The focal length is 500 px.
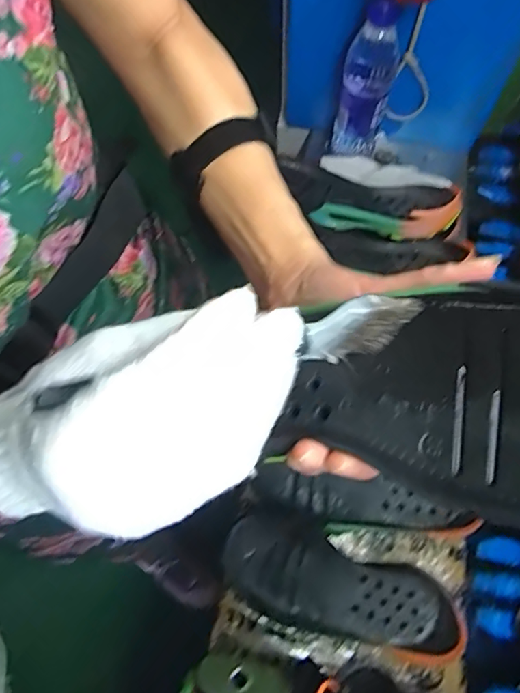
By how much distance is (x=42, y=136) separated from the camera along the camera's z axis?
0.676 ft

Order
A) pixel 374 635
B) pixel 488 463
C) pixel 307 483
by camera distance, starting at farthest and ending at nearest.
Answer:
pixel 307 483
pixel 374 635
pixel 488 463

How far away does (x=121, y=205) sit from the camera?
37.2 cm

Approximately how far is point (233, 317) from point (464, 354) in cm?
10.5

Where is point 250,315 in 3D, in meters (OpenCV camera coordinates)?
(-0.004, -0.013, 0.208)

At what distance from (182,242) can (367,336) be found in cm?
24.5

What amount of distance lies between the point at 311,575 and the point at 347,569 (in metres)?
0.037

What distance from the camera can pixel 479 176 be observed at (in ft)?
2.479

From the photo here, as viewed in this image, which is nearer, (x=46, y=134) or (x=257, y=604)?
(x=46, y=134)

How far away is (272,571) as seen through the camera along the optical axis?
509 mm

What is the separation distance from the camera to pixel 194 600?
1126 millimetres

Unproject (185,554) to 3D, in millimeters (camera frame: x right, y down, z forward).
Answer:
(-154, 432, 1103)

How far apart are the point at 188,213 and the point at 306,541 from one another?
33.7cm

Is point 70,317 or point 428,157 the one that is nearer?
point 70,317

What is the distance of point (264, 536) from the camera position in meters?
0.508

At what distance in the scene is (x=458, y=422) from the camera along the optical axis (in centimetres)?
21.3

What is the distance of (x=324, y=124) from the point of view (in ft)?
2.318

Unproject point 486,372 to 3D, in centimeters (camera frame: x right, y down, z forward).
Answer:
(9.7, 1.1, 21.2)

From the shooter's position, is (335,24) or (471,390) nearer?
(471,390)

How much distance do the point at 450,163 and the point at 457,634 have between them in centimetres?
60.3

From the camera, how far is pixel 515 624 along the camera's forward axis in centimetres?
54.2

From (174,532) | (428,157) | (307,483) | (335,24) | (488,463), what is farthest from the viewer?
(174,532)

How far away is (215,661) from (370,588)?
0.164 metres
